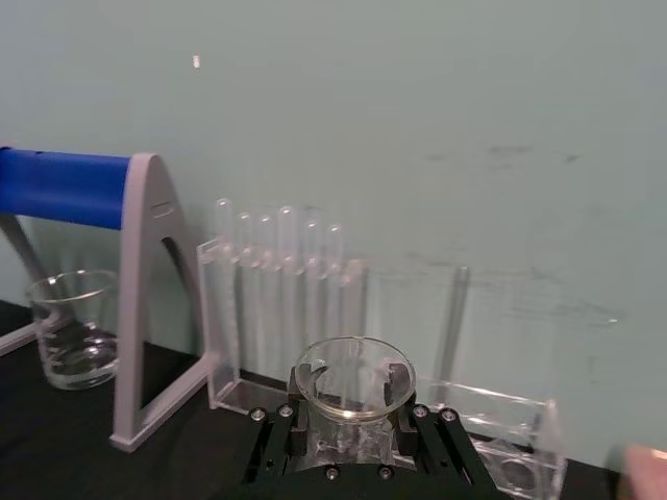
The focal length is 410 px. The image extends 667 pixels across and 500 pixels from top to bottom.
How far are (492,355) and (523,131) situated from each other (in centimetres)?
20.6

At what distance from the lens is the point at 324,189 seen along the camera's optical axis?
1.326ft

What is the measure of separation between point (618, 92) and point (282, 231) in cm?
27.9

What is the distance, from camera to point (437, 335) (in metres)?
0.41

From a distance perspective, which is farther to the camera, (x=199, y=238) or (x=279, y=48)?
(x=199, y=238)

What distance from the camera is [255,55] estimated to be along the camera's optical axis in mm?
389

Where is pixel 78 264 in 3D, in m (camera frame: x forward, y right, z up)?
(0.598, -0.370, -0.020)

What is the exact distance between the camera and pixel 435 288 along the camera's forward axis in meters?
0.39

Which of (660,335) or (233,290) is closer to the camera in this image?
(660,335)

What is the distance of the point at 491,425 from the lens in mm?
403

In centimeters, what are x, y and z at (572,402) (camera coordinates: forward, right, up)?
(37.4, 22.3, -14.0)

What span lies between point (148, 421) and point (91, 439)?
0.182ft

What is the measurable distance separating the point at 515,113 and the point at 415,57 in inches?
3.63

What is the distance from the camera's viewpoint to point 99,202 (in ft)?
1.28

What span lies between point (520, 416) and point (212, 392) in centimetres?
31.5

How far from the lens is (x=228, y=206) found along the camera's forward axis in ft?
1.27

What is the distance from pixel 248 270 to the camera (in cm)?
45.8

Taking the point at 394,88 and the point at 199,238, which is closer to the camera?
the point at 394,88

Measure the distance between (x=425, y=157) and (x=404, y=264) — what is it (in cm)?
10.2

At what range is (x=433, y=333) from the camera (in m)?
0.41

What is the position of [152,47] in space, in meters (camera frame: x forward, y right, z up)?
(0.431, -0.189, 0.215)
